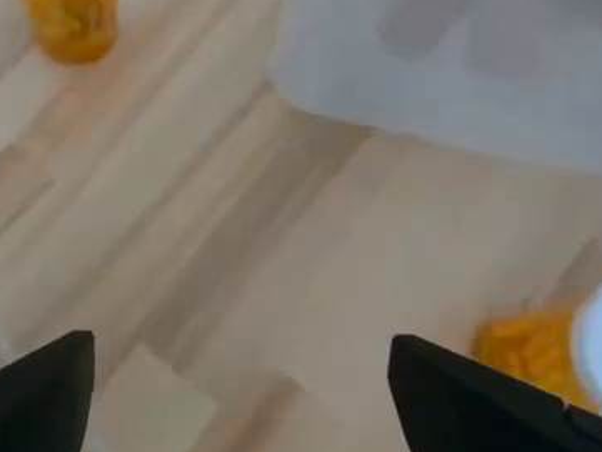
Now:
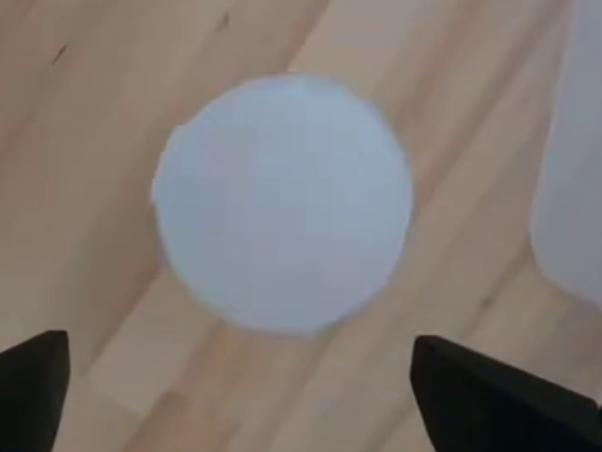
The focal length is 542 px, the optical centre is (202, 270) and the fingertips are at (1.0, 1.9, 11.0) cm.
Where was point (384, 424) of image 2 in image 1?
[157, 201]
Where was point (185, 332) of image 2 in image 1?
[28, 107]
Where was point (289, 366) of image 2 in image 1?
[99, 137]
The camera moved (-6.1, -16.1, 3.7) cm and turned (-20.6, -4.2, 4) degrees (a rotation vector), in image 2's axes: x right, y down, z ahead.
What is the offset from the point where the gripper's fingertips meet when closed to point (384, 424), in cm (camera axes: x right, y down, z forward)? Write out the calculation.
Same point in image 1: (157, 201)
Lens distortion: small
Corrected for the turn = (157, 201) rotated by (20.6, 4.2, -4) degrees = (182, -13)
Disparity in y = -13 - 424 = -437 px
Pixels from centre = -13 - 270 = -283 px
Depth = (focal length * move down - pixels from centre * move ahead) / disparity = (542 * (-16.1) - (-283) * 3.7) / (-437) = (-8726.2 - (-1047.1)) / (-437) = -7679.1 / (-437) = 17.6 cm
Right of the camera = (x - centre x) * depth / focal length = (384 - 202) * 17.6 / 542 = 5.9 cm
Down from the camera = (y - centre y) * depth / focal length = (424 - 270) * 17.6 / 542 = 5.0 cm
Offset = (right, down, depth) - fingertips = (5.9, 5.0, 17.6) - (1.0, 1.9, 11.0) = (4.9, 3.1, 6.6) cm
Between the fingers? no
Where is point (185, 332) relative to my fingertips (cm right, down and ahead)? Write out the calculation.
Same point in image 1: (28, 107)
Lens distortion: small
Corrected for the turn = (28, 107) rotated by (20.6, 4.2, -4) degrees = (22, -121)
Disparity in y = -121 - 332 = -453 px
Pixels from centre = -121 - 270 = -391 px
Depth = (focal length * move down - pixels from centre * move ahead) / disparity = (542 * (-16.1) - (-391) * 3.7) / (-453) = (-8726.2 - (-1446.7)) / (-453) = -7279.5 / (-453) = 16.1 cm
Right of the camera = (x - centre x) * depth / focal length = (185 - 202) * 16.1 / 542 = -0.5 cm
Down from the camera = (y - centre y) * depth / focal length = (332 - 270) * 16.1 / 542 = 1.8 cm
Offset = (right, down, depth) - fingertips = (-0.5, 1.8, 16.1) - (1.0, 1.9, 11.0) = (-1.5, -0.1, 5.1) cm
Between the fingers? no
